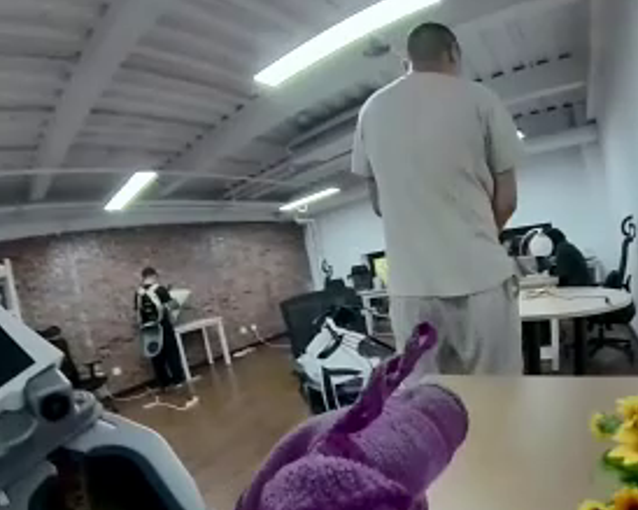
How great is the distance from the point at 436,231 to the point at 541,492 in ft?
2.76

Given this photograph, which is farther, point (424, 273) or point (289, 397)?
point (289, 397)

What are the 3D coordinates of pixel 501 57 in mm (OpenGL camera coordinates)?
(1694, 2001, -3110)

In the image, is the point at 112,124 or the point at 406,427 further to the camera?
the point at 112,124

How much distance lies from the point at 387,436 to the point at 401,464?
1.0 cm

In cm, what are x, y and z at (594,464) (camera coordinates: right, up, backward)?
(37.9, -26.3, -33.6)

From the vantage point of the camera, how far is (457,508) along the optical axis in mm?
335

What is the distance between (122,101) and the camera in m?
2.84

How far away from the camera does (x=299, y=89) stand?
3.05 m

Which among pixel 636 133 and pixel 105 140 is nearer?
pixel 636 133

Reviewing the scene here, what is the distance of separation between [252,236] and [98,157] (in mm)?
2705

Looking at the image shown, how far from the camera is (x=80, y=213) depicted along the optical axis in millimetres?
4034

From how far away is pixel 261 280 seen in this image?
5.72 meters

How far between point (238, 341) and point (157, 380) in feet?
4.76

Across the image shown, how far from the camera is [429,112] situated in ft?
3.52

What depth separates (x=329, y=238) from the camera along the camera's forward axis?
5.74 metres

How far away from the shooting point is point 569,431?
1.431 feet
